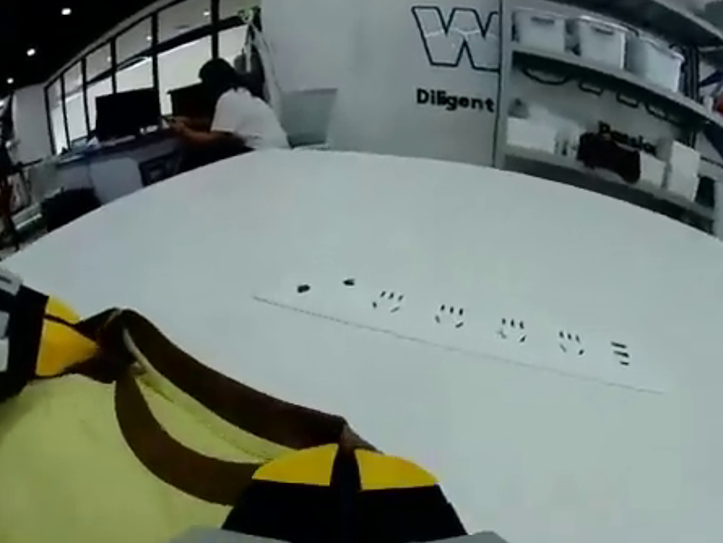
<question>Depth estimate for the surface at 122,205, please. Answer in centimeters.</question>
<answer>46.6 cm</answer>
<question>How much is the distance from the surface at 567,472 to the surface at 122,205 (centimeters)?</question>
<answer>63.9 cm</answer>
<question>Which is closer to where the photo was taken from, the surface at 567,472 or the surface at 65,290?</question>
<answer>the surface at 567,472</answer>
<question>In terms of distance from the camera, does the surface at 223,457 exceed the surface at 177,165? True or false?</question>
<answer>false</answer>
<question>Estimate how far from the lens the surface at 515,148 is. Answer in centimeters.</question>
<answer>152.6 cm</answer>
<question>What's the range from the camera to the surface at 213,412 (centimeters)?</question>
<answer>12.9 cm</answer>
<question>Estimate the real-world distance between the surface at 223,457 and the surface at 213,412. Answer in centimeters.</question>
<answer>2.2 cm</answer>
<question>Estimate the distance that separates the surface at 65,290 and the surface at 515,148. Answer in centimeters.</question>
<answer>178.8 cm</answer>
